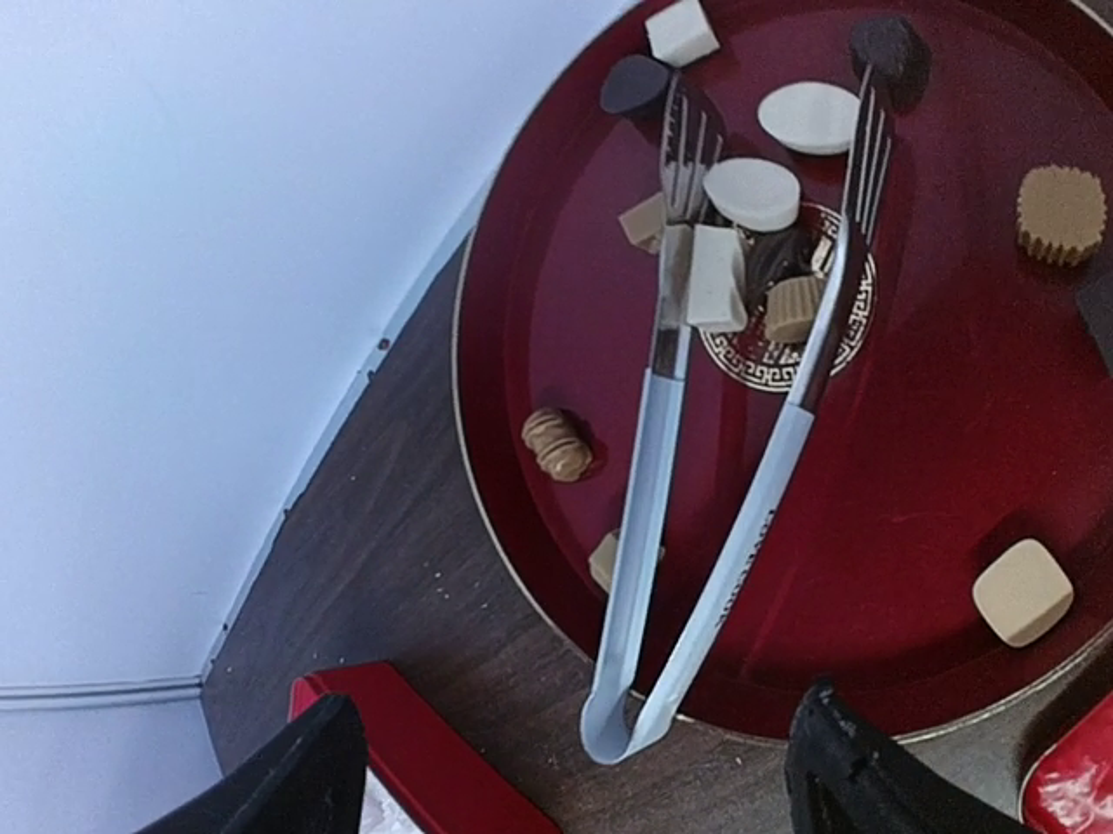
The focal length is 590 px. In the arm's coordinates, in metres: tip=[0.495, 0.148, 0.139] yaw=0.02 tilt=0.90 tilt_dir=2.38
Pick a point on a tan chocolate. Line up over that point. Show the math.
Tan chocolate: at (1061, 204)
Spot straight below the gripper: (574, 728)
Offset right in the picture ≈ 0.100 m
Offset up in the picture ≈ 0.113 m
Picture right, in the arm's axes = (cos(yaw), sin(yaw)) = (cos(0.02), sin(0.02)) = (1.000, 0.020)
Picture up, in the arm's axes = (-sin(yaw), cos(yaw)) = (-0.020, 1.000)
Move = offset right × picture right + offset up × picture up = 0.100 × (1.000, 0.020) + 0.113 × (-0.020, 1.000) = (0.098, 0.115) m
New position = tip + move = (0.495, 0.148) + (0.098, 0.115) = (0.593, 0.263) m
Distance to move = √(0.098² + 0.115²) = 0.151 m
Lined up before the move (within 0.02 m)? 0.151 ≥ 0.02, so no
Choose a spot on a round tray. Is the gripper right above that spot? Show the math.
Round tray: at (960, 443)
Spot straight below the gripper: (574, 728)
Offset right in the picture ≈ 0.054 m
Offset up in the picture ≈ 0.053 m
Picture right, in the arm's axes = (cos(yaw), sin(yaw)) = (cos(0.02), sin(0.02)) = (1.000, 0.020)
Picture up, in the arm's axes = (-sin(yaw), cos(yaw)) = (-0.020, 1.000)
Move = offset right × picture right + offset up × picture up = 0.054 × (1.000, 0.020) + 0.053 × (-0.020, 1.000) = (0.053, 0.054) m
New position = tip + move = (0.495, 0.148) + (0.053, 0.054) = (0.548, 0.202) m
Distance to move = √(0.053² + 0.054²) = 0.076 m
Lined up (within 0.02 m)? 0.076 ≥ 0.02, so no
